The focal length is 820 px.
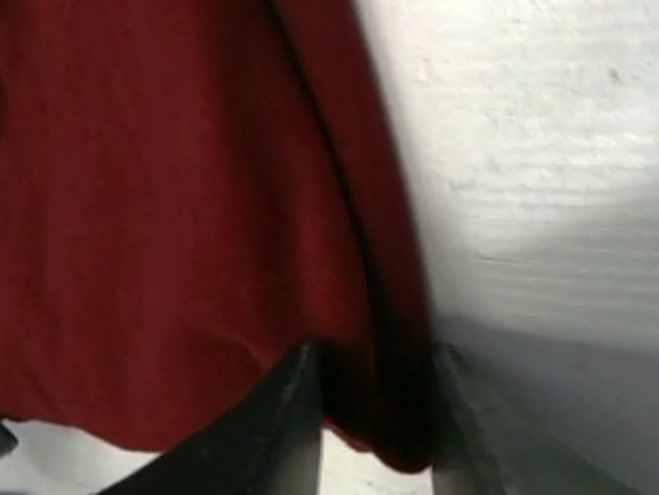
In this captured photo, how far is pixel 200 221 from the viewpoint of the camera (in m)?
0.169

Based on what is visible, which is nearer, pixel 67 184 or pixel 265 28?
pixel 265 28

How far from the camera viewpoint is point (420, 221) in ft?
0.472

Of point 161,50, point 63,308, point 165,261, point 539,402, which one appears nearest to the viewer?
point 539,402

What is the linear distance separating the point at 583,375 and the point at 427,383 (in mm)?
29

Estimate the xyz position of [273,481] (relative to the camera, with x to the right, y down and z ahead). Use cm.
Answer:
(-0.6, 2.5, 8.8)

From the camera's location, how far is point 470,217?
0.135 m

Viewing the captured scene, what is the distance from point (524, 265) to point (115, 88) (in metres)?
0.108

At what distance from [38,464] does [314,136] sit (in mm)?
301

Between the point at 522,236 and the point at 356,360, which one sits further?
the point at 356,360

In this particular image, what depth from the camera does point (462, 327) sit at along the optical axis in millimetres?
145

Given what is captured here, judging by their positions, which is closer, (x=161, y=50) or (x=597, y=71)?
(x=597, y=71)

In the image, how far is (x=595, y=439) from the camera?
12.9 cm

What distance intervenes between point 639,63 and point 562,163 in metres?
0.019

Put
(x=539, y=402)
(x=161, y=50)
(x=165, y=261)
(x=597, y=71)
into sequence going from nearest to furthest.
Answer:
(x=597, y=71) < (x=539, y=402) < (x=161, y=50) < (x=165, y=261)

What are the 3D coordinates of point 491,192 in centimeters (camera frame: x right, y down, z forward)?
(2.6, -0.9, 13.0)

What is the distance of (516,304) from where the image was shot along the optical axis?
13.3cm

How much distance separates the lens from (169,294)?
7.52 inches

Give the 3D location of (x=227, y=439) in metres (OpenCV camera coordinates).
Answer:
(-0.012, 0.023, 0.097)

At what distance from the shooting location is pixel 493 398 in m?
0.112

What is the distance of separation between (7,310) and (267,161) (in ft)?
0.534

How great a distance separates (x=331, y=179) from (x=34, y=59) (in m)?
0.112

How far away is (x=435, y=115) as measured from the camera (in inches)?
5.26
